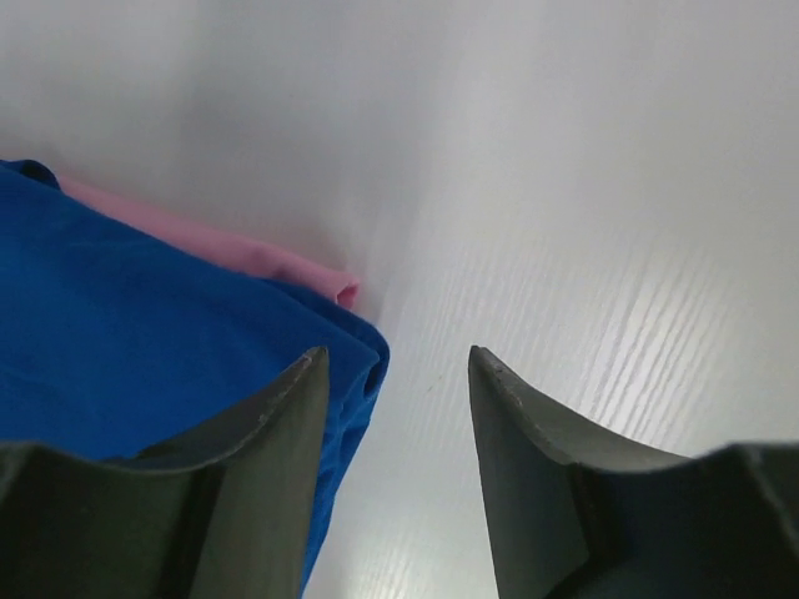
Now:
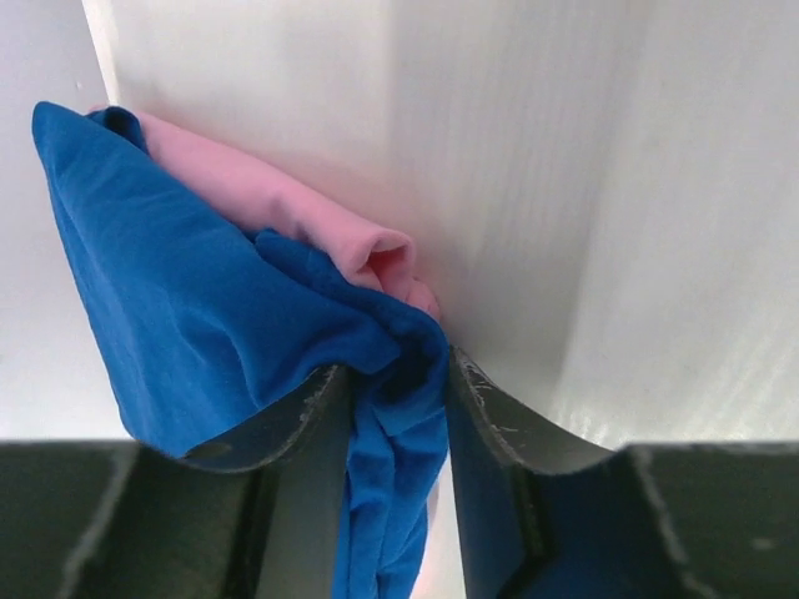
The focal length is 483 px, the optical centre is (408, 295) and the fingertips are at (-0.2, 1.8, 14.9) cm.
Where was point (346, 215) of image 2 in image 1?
[315, 265]
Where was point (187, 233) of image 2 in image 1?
[197, 272]
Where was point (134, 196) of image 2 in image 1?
[109, 241]
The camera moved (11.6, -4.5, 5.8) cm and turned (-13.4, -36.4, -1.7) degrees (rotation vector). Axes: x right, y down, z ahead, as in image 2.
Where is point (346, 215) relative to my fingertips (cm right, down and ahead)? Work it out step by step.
Match in image 1: (315, 265)
Lens distortion: small
Without the rotation = (315, 265) rotated by (13.4, 36.4, 1.7) degrees = (646, 137)
Shift in x = 646 - 346 = 300 px
Pixels from centre = 646 - 408 = 238 px
Depth = (focal length · move right - pixels from centre · move ahead) / shift = (483 · 11.6 - 238 · 5.8) / 300 = (5602.8 - 1380.4) / 300 = 4222.4 / 300 = 14.1 cm
Right of the camera = (x - centre x) · depth / focal length = (346 - 408) · 14.1 / 483 = -1.8 cm
Down from the camera = (y - centre y) · depth / focal length = (215 - 295) · 14.1 / 483 = -2.3 cm
From the fingertips = (right, down, depth) - fingertips = (-1.8, -2.3, 14.1) - (-0.2, 1.8, 14.9) = (-1.6, -4.1, -0.8) cm
If I closed now, would that point be between the fingertips? no
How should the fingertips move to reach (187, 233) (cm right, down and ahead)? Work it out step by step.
Match in image 1: (197, 272)
Lens distortion: small
Without the rotation = (197, 272) rotated by (13.4, 36.4, 1.7) degrees = (520, 155)
Shift in x = 520 - 187 = 333 px
Pixels from centre = 520 - 408 = 112 px
Depth = (focal length · move right - pixels from centre · move ahead) / shift = (483 · 11.6 - 112 · 5.8) / 333 = (5602.8 - 649.6) / 333 = 4953.2 / 333 = 14.9 cm
Right of the camera = (x - centre x) · depth / focal length = (187 - 408) · 14.9 / 483 = -6.8 cm
Down from the camera = (y - centre y) · depth / focal length = (233 - 295) · 14.9 / 483 = -1.9 cm
From the fingertips = (right, down, depth) - fingertips = (-6.8, -1.9, 14.9) - (-0.2, 1.8, 14.9) = (-6.6, -3.7, 0.0) cm
If I closed now, would that point be between the fingertips? no
